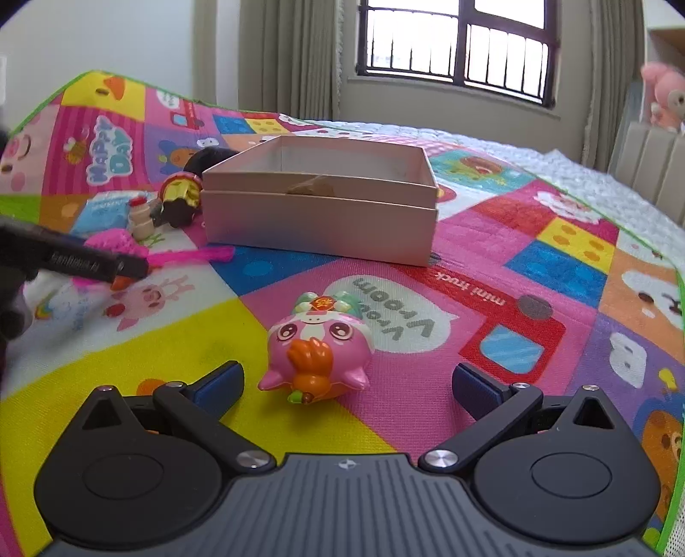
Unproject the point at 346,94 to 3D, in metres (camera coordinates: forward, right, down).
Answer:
(1.886, -0.011, -1.312)

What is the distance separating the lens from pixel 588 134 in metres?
1.510

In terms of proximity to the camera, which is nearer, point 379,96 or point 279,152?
point 279,152

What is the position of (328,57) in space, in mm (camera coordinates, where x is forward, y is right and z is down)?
(1656, -123, -1477)

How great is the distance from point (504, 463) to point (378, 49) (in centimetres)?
235.8

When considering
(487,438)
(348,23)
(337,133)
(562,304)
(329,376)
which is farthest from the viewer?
(348,23)

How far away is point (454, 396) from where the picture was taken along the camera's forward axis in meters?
0.137

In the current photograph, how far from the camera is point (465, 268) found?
256 mm

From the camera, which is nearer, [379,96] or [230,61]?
[230,61]

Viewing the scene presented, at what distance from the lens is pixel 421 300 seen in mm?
219

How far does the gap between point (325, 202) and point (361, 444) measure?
17.6 centimetres

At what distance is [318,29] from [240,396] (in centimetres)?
221.1

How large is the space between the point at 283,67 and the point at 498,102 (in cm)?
145.6

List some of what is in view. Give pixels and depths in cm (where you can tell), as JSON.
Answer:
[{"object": "mat", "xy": [534, 266], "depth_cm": 26.6}, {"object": "white quilt", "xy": [577, 167]}, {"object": "pink cartoon toy", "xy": [319, 347], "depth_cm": 11.9}]

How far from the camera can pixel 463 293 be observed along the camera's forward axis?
8.91 inches

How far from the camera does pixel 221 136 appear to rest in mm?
649

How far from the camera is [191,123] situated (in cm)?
60.7

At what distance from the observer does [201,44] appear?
3.617 feet
